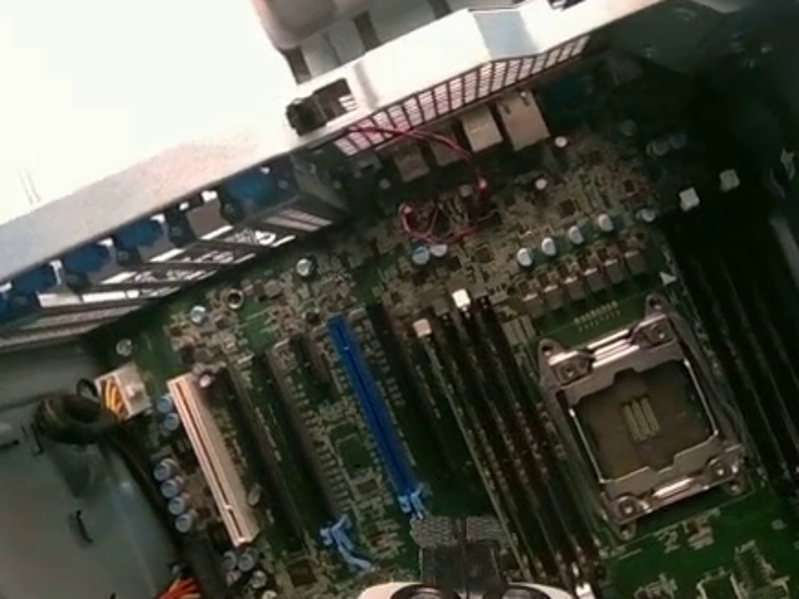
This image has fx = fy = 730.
To centre the processor socket in a zoomed-in view, which direction should the image itself be dragged, left or right?
Left

Suppose the image is cut in two down the middle and only the left piece is saved. Is the processor socket in the saved piece?
No

